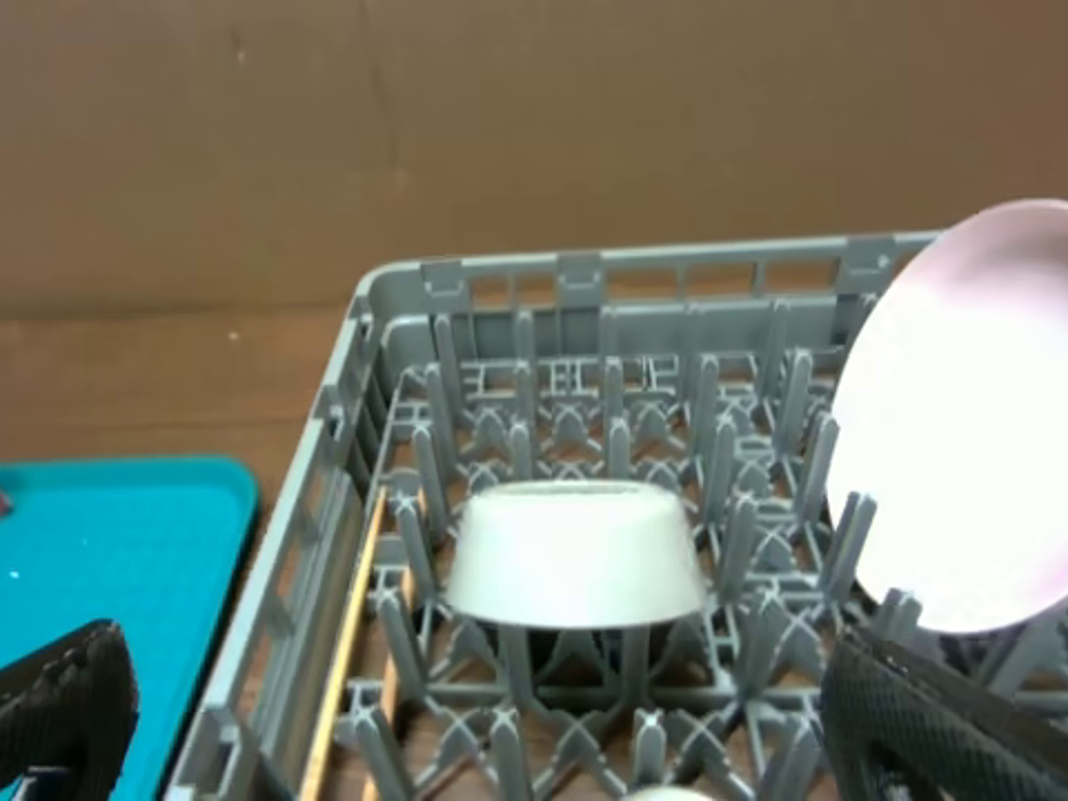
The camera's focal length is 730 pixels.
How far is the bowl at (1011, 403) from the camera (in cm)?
30.0
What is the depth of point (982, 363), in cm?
33.5
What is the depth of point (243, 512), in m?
0.474
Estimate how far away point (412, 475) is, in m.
0.443
